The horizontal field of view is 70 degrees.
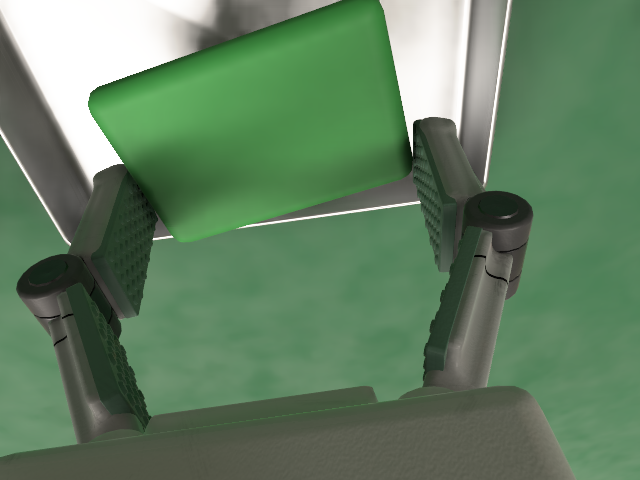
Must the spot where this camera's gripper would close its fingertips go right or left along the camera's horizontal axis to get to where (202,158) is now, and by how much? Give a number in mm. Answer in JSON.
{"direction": "left", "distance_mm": 23}

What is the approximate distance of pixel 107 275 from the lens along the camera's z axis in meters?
0.121

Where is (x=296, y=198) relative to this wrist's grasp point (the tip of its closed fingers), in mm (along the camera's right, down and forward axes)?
(6, 6, -1)

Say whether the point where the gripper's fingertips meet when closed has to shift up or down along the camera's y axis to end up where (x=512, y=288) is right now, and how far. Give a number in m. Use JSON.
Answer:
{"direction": "down", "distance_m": 0.032}

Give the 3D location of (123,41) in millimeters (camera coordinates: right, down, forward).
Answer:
(-91, -92, 213)

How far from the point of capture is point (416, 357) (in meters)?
0.389

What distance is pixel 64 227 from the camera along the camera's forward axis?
0.234 metres

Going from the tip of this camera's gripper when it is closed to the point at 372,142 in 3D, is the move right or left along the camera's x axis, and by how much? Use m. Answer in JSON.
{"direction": "right", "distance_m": 0.030}

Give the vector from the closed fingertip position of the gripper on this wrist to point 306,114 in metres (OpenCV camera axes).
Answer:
(0.010, -0.018, -0.019)

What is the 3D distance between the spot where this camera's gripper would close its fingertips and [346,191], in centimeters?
2.3

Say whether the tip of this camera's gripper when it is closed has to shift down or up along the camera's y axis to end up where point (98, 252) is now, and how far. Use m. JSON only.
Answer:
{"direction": "down", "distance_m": 0.023}

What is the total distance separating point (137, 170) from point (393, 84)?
3.27 inches

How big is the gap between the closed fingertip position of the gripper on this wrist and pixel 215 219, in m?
0.026

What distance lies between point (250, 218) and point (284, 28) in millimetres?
63

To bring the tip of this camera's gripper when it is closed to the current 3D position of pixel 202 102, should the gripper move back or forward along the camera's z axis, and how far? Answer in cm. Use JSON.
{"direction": "back", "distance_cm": 2.4}

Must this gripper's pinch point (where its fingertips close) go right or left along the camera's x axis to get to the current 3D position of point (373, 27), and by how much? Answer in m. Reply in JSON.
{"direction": "right", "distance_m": 0.028}

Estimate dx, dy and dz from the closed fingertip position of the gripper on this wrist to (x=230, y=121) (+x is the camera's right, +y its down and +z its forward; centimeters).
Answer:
(-1.3, -1.6, -2.0)

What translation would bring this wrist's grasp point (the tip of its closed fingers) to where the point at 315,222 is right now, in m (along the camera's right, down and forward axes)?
(0.011, 0.009, 0.135)

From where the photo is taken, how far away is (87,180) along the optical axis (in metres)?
0.256

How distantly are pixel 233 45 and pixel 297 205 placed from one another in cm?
5.5
